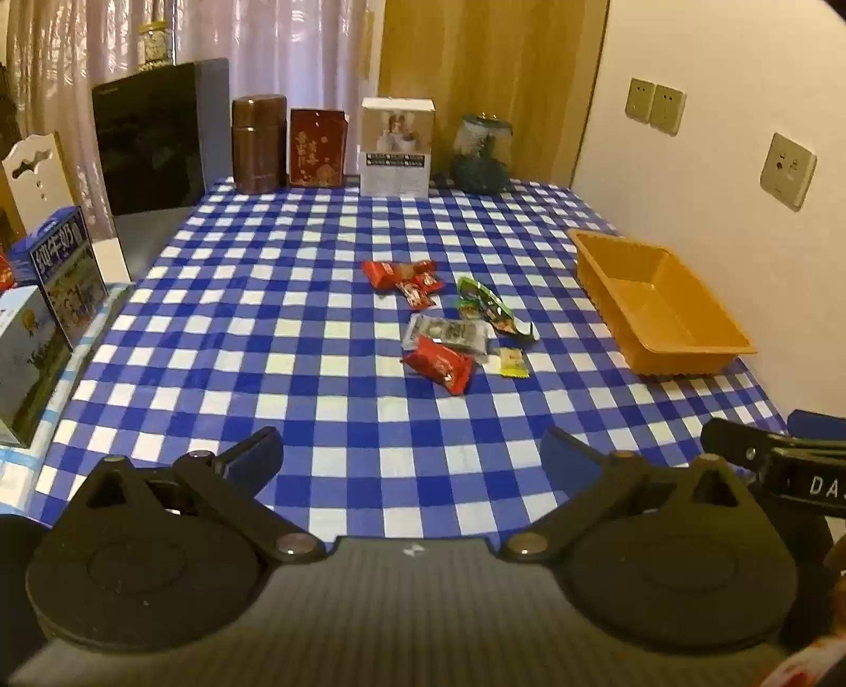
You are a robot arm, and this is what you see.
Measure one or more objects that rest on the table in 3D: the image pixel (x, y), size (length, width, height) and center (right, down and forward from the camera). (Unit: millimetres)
- red candy packet: [452, 369]; [60, 38, 25]; [17, 19, 377] mm

